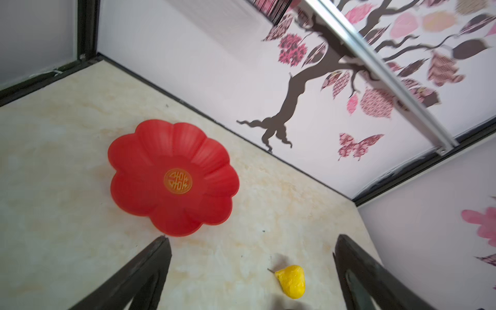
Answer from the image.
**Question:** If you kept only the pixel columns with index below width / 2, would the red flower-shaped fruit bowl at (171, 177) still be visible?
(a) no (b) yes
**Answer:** b

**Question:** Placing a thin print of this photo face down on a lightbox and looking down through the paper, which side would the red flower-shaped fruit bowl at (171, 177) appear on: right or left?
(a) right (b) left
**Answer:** a

